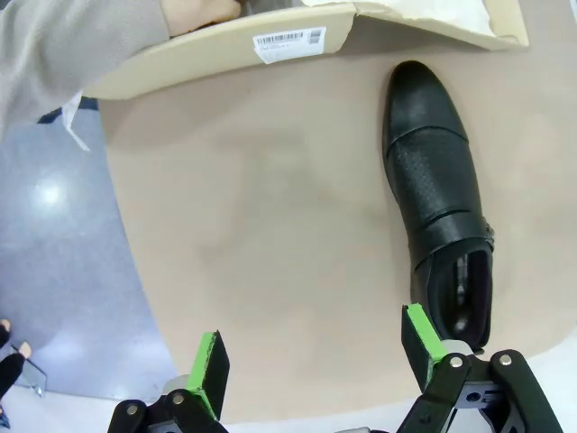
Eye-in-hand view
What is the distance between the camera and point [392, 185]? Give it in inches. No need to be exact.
around 11in
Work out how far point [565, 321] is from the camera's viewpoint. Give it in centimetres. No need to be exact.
around 36cm
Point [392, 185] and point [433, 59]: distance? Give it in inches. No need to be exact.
around 5in
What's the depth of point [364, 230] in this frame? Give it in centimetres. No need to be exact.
around 32cm
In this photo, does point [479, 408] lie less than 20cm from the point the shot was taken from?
yep
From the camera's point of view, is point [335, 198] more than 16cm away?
yep
